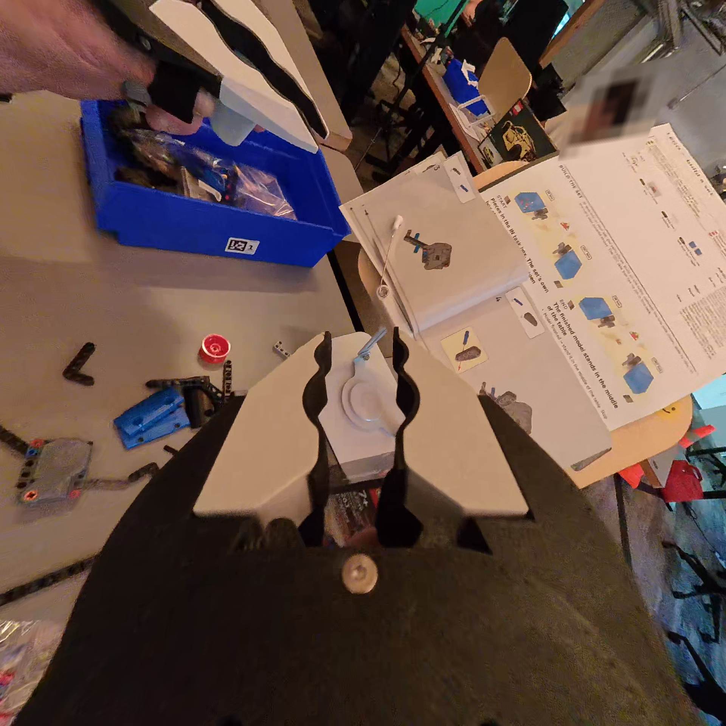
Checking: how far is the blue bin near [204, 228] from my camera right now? 37.0 cm.
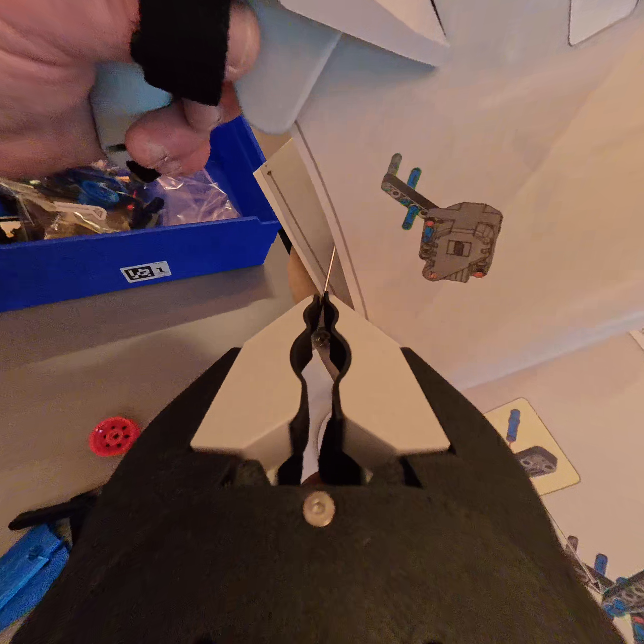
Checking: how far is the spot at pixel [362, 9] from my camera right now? 8.0 cm.
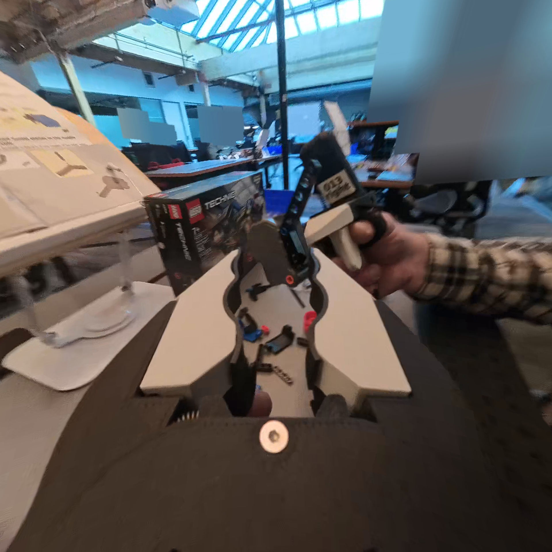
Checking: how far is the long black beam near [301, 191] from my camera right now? 13.2 cm.
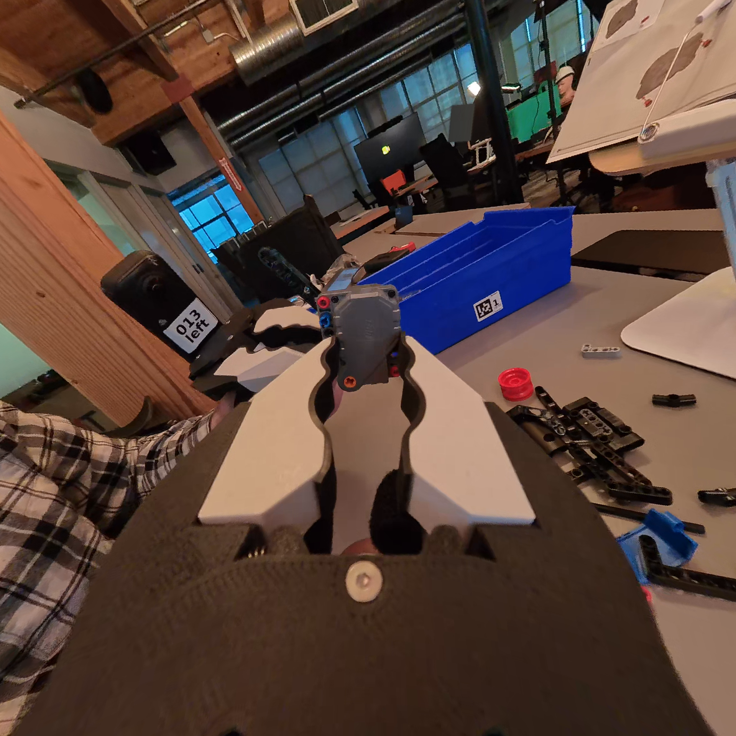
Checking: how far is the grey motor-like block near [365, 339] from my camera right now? 14.6 cm.
